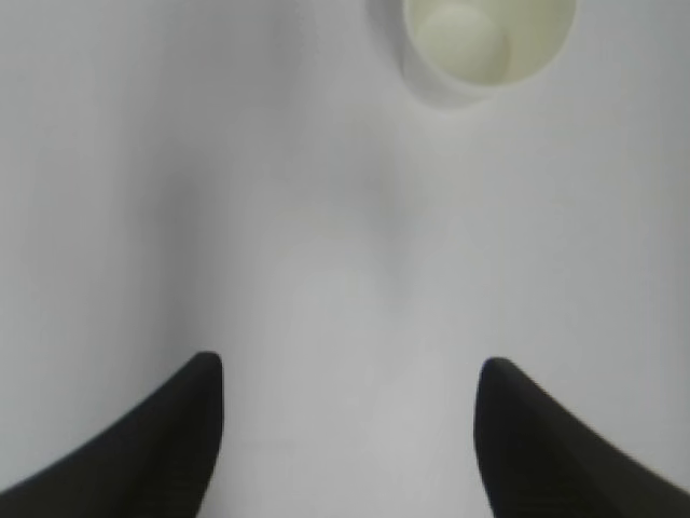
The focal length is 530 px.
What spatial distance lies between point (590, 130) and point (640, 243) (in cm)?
7.2

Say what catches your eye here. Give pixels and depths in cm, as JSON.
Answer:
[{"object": "cup", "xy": [485, 41], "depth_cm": 31.1}]

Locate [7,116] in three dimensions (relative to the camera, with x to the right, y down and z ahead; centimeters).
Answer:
(-19.8, -7.3, 31.3)

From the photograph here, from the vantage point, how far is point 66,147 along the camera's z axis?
1.026 ft

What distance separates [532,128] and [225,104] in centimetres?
18.0

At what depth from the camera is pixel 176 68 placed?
0.313 metres

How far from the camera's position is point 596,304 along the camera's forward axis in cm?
31.0

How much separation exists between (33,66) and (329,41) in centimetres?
17.4

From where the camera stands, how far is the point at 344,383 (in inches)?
12.27

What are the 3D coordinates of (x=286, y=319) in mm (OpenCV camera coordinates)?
(-35, 46, 312)

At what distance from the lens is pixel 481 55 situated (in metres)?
0.311

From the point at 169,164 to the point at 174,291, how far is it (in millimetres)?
75

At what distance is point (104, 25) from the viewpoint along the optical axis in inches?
12.36

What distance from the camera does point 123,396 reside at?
0.312m

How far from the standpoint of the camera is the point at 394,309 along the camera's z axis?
1.022 feet
